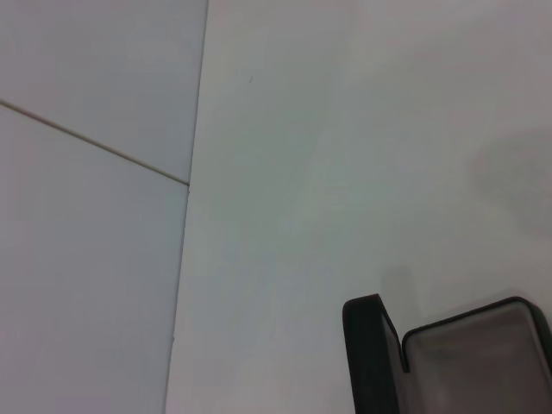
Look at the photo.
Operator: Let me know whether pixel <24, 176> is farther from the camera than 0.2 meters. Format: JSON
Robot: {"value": true}
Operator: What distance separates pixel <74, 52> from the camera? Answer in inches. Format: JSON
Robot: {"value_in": 15.7}
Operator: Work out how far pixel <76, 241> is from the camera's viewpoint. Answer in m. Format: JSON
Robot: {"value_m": 0.358}
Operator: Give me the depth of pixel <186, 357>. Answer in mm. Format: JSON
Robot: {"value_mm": 375}
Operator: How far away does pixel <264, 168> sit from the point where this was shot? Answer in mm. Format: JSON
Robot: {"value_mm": 382}
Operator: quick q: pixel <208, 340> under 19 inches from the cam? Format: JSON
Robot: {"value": true}
